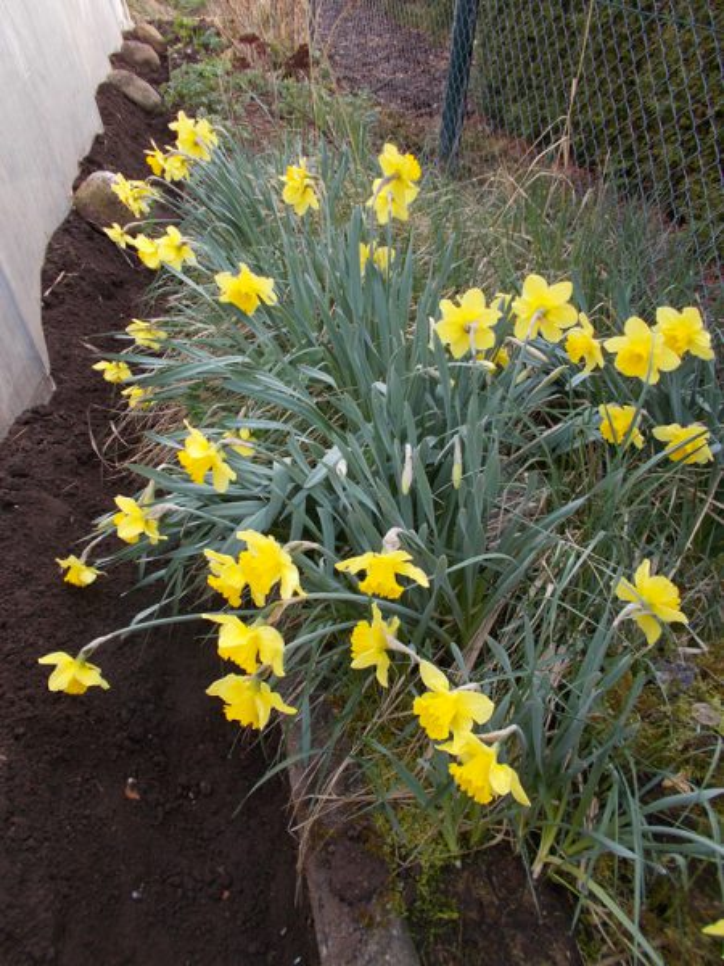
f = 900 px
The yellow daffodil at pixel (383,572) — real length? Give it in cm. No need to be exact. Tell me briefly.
It's 9 cm long.
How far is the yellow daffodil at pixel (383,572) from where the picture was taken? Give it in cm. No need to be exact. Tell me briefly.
Close to 82 cm.
